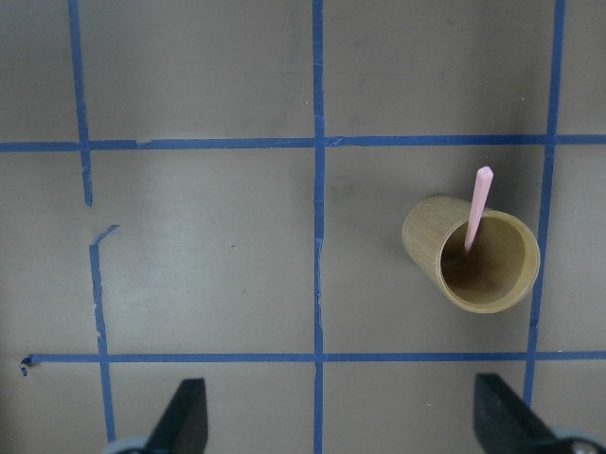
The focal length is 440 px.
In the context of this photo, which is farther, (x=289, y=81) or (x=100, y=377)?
(x=100, y=377)

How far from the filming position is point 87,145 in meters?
0.459

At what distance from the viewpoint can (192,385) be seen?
0.137 meters

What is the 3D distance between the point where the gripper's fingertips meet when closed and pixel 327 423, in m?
0.392

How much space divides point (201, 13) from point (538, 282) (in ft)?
1.480

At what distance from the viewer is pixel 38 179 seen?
46.6 cm

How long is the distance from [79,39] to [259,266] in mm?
296

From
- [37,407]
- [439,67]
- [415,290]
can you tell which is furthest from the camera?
[37,407]

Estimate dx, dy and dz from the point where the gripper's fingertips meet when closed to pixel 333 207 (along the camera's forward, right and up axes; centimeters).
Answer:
(30.6, 1.6, 7.8)

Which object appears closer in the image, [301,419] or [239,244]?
[239,244]

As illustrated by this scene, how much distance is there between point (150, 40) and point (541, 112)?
0.402 m

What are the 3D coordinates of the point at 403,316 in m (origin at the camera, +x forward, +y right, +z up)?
(0.486, 0.106, -0.103)

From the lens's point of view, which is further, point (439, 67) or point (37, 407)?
point (37, 407)

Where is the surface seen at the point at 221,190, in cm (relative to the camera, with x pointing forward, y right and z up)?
(46.4, -9.3, 3.6)

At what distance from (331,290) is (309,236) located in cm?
6.6

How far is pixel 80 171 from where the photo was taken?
18.25 inches

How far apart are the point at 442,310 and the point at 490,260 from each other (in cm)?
10.0

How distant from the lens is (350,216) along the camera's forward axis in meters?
0.467

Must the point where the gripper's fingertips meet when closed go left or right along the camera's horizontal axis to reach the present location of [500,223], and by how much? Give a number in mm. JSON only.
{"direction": "right", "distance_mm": 152}

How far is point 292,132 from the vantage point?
1.484 feet

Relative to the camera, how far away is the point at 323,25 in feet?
1.421

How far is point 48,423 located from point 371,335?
1.305ft

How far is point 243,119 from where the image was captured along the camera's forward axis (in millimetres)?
451

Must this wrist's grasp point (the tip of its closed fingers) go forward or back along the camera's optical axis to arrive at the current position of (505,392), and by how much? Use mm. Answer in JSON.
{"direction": "back", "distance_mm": 30}

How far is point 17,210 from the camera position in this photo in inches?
18.60

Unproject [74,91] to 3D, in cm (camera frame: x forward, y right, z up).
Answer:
(44.9, -24.1, 13.7)

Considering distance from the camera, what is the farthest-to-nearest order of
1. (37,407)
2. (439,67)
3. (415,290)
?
1. (37,407)
2. (415,290)
3. (439,67)
